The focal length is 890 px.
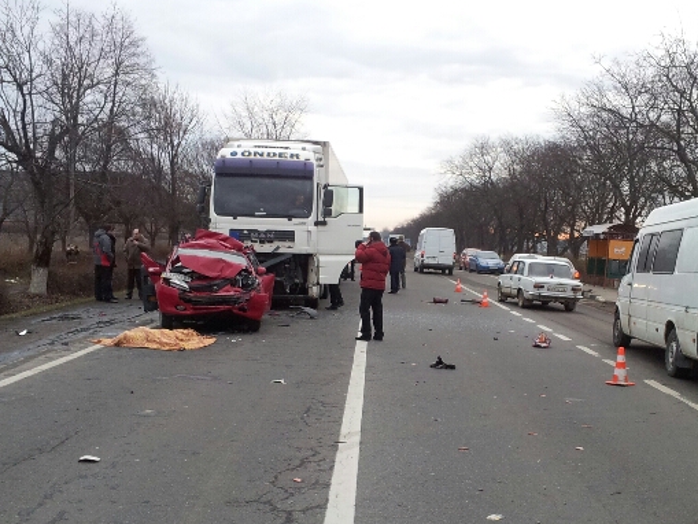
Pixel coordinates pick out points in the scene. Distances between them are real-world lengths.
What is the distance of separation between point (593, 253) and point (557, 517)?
135 feet

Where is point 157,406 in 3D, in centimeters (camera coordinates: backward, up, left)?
(-919, -150, 199)

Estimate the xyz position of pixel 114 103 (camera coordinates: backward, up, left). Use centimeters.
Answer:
(-2861, 495, 736)

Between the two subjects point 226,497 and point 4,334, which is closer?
point 226,497

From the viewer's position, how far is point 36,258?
26.3m

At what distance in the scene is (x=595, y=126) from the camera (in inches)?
1444

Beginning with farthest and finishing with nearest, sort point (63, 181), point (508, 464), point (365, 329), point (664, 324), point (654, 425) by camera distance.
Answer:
point (63, 181)
point (365, 329)
point (664, 324)
point (654, 425)
point (508, 464)

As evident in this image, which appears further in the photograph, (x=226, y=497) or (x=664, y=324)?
(x=664, y=324)

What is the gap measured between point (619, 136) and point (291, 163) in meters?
20.6

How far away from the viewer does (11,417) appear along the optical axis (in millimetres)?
8464

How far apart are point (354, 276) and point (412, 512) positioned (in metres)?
34.7

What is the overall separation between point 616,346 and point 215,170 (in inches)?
382

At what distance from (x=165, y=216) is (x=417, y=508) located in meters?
43.2

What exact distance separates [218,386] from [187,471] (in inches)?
157

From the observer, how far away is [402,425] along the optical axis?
8485 millimetres

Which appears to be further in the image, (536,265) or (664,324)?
(536,265)

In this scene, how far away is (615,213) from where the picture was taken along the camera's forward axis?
5825 cm

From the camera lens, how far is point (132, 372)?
11.5 metres

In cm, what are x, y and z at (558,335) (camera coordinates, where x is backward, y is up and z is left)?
(-1871, -155, -444)

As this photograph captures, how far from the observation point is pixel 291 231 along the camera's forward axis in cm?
2029

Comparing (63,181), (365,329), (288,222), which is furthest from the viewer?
(63,181)

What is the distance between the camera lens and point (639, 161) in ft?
108

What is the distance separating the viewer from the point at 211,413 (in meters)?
8.87
